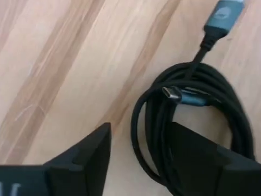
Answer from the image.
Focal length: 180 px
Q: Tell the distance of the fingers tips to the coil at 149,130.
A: Roughly 0.6 cm.
